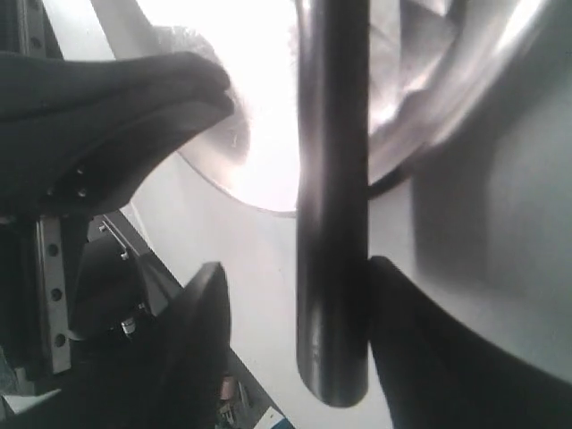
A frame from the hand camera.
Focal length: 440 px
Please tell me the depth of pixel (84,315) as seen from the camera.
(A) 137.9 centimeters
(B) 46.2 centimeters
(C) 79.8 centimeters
B
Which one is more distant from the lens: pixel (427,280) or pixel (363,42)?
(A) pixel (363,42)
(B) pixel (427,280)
B
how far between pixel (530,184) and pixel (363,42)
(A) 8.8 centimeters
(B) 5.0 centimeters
B
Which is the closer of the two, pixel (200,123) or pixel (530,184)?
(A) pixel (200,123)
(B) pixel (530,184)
B
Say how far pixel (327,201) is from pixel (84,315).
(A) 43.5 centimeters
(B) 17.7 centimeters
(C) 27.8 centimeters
A
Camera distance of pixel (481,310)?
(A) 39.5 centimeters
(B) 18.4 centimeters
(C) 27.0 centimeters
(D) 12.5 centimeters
D
